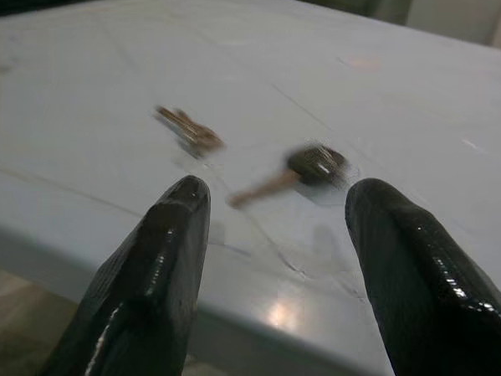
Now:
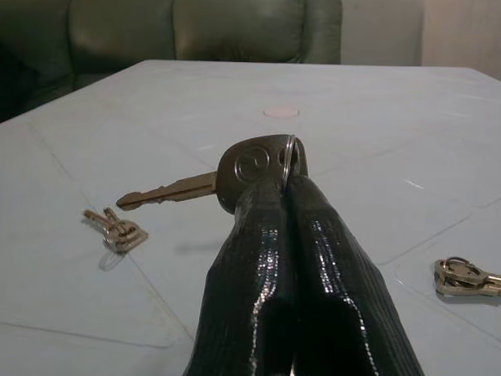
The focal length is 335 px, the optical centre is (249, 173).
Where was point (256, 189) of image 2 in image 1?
on the gripper
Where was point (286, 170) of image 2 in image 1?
moved
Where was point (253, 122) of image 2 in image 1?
[340, 69]
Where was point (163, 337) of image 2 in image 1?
[293, 269]
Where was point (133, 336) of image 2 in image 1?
[260, 260]
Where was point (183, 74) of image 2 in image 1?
[253, 1]
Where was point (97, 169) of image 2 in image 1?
[185, 79]
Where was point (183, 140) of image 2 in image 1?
[270, 70]
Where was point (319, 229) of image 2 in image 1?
on the gripper
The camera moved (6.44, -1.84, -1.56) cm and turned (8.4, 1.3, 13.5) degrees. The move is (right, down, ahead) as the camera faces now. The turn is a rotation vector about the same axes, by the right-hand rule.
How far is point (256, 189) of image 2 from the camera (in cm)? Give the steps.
In image 1: it moves with the camera, so can't triangulate
Depth by eye: about 8.7 cm
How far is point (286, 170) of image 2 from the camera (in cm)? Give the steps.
In image 1: it moved, so can't triangulate
Depth by eye: about 10.7 cm
